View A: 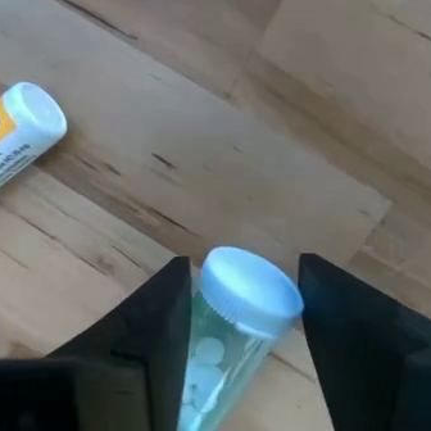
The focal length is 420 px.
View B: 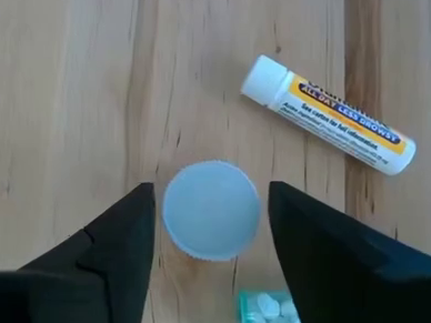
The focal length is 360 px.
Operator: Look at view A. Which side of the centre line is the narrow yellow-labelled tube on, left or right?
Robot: left
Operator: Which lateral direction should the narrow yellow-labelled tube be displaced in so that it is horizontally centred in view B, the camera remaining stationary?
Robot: left
